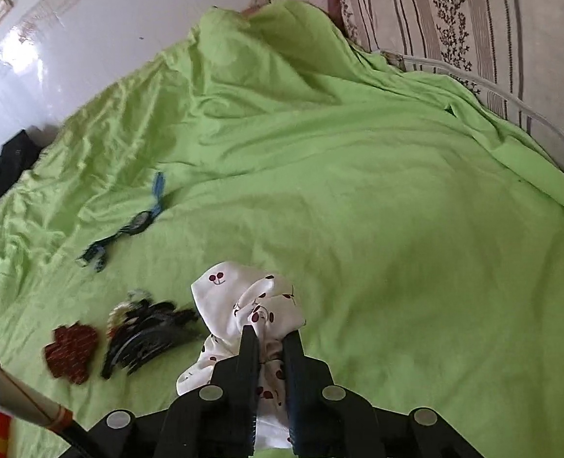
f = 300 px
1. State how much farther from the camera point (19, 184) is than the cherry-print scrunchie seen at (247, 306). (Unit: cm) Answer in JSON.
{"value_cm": 38.2}
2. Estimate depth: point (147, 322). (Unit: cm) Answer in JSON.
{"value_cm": 23.4}
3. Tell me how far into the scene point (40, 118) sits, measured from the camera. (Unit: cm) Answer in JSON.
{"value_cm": 62.3}
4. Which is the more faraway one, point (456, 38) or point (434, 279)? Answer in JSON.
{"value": "point (456, 38)"}
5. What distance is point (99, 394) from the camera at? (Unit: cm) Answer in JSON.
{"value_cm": 23.5}
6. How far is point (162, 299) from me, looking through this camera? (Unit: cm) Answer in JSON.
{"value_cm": 29.4}
